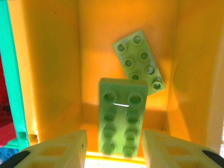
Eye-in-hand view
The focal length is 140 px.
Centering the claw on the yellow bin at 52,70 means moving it 5 centimeters to the left and 4 centimeters up.
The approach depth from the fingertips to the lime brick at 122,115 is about 1 centimeter.
